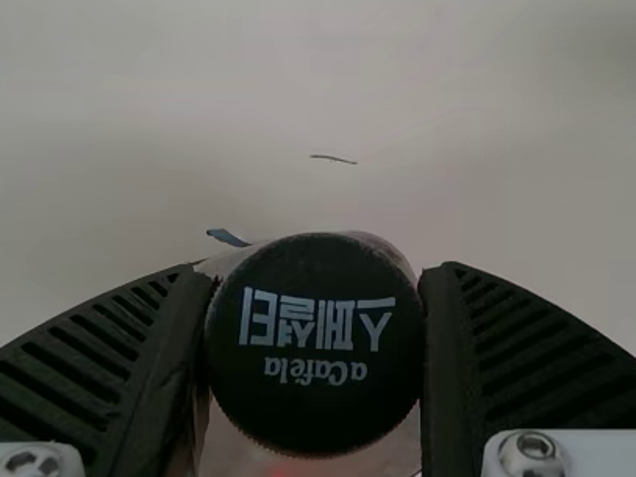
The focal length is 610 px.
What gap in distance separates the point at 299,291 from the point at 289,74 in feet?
0.72

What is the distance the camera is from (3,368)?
9.3cm

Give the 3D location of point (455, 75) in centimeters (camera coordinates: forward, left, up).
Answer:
(31.3, -7.2, 8.5)

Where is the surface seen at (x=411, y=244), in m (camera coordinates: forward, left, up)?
(0.286, -0.044, -0.003)

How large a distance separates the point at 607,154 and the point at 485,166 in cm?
6.7

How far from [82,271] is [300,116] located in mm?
124

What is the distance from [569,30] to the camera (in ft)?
1.07

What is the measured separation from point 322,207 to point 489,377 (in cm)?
20.4

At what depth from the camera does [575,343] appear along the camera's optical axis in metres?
0.10

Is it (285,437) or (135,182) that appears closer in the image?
(285,437)

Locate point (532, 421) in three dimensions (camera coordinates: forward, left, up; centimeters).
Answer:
(8.1, -2.9, -2.5)

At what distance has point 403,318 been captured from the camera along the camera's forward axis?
4.30 inches

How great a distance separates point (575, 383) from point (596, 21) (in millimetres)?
305

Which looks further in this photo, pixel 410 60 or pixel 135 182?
pixel 410 60

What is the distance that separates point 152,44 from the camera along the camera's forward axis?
0.31m

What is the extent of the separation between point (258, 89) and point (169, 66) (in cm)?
4.5

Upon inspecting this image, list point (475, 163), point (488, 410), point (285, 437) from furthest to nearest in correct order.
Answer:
point (475, 163) → point (285, 437) → point (488, 410)

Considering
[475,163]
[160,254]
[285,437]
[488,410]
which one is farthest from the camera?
[475,163]

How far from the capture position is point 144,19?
0.31 m

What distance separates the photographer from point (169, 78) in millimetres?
303

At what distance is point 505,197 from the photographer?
295 mm

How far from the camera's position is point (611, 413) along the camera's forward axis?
0.265ft

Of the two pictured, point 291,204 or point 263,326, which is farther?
point 291,204
